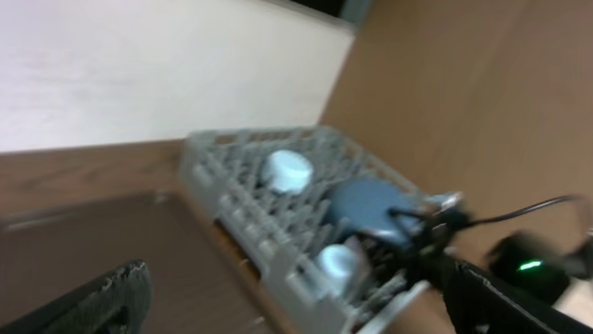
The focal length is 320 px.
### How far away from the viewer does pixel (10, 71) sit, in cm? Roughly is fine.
Approx. 50 cm

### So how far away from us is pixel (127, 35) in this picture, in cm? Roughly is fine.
Approx. 59 cm

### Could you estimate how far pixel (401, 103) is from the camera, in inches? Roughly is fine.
Approx. 39 in

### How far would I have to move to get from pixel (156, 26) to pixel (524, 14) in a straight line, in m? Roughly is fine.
Approx. 0.84 m

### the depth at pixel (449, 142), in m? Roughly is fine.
Approx. 0.92 m

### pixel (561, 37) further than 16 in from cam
Yep

